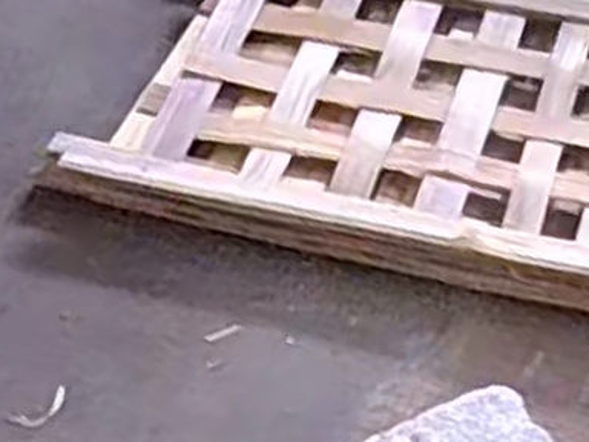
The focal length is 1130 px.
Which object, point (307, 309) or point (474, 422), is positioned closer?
point (474, 422)

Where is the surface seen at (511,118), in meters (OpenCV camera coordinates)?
(0.134, -0.063, 0.688)

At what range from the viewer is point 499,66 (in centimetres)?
71.8

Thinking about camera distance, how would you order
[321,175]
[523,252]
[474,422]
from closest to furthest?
[474,422] < [523,252] < [321,175]

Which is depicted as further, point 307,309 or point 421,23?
point 421,23

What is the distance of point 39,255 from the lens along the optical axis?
699 mm

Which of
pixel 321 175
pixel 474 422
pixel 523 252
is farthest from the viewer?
pixel 321 175

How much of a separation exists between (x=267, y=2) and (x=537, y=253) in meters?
0.27

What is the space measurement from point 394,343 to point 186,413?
0.400ft

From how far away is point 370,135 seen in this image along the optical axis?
0.69 m

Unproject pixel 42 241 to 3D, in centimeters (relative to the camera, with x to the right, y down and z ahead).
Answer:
(-14.9, 1.2, 70.0)

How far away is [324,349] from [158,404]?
0.10 m

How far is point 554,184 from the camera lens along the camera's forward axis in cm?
64.4

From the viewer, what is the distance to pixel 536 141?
2.209 feet

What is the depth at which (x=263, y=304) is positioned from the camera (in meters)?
0.66

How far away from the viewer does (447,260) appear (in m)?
0.64

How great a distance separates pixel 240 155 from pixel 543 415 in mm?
242

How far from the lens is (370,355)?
0.64 m

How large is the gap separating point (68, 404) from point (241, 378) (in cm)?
9.6

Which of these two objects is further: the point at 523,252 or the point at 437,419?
the point at 523,252

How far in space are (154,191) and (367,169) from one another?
0.420ft

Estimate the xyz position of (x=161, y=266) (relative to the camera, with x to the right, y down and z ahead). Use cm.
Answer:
(-7.7, 2.7, 68.3)

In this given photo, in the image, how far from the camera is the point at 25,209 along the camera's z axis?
2.334ft
